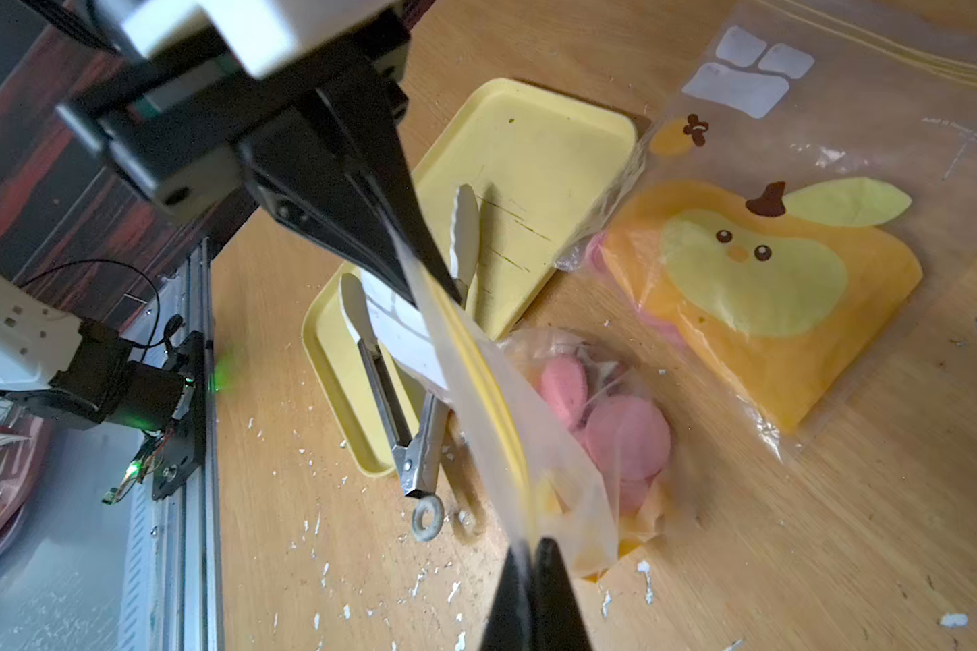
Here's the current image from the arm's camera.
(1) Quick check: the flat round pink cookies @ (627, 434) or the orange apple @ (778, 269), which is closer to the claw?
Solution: The flat round pink cookies.
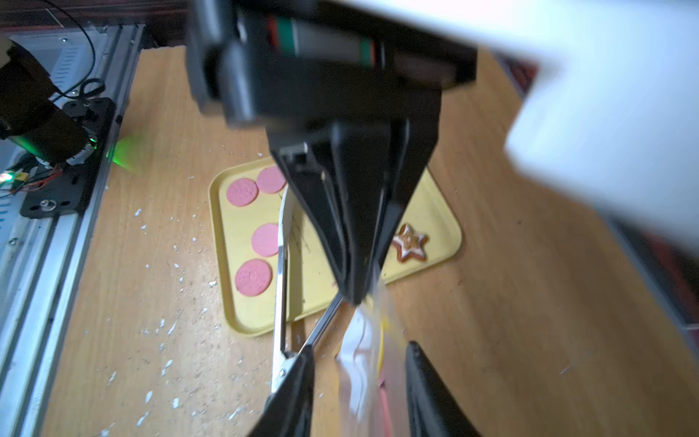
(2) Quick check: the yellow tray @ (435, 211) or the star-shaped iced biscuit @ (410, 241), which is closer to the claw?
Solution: The star-shaped iced biscuit.
